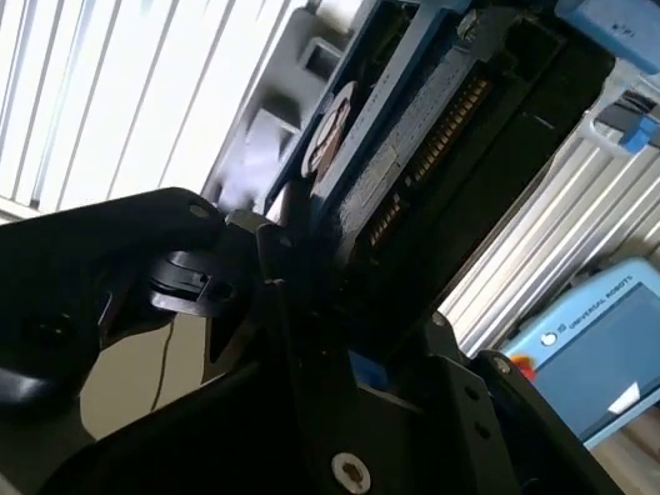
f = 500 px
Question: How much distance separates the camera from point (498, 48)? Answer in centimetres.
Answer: 9.3

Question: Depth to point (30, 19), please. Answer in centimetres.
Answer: 39.2

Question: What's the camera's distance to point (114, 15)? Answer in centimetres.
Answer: 39.3

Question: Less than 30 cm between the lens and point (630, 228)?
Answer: Nope.

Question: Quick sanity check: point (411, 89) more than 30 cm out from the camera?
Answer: Nope.

